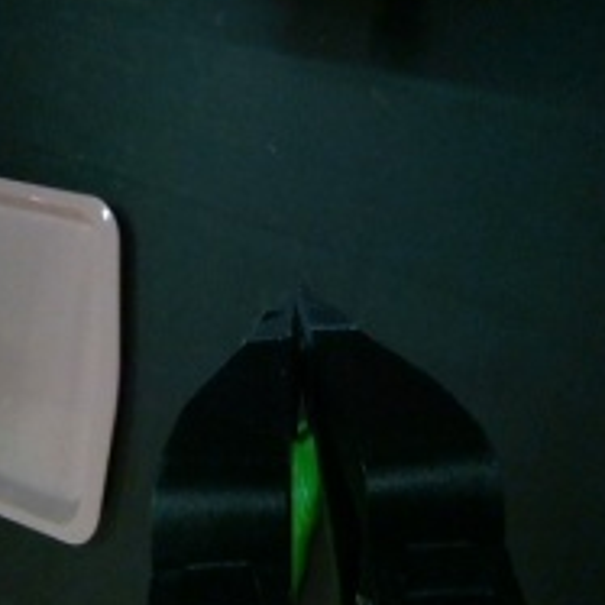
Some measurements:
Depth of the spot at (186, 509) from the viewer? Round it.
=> 7 centimeters.
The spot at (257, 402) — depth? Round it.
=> 9 centimeters.
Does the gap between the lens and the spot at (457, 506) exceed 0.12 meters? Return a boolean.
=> False
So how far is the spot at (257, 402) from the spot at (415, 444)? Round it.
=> 3 centimeters.
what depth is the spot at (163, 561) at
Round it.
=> 7 centimeters.
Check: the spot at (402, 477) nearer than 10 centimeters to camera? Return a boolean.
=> True
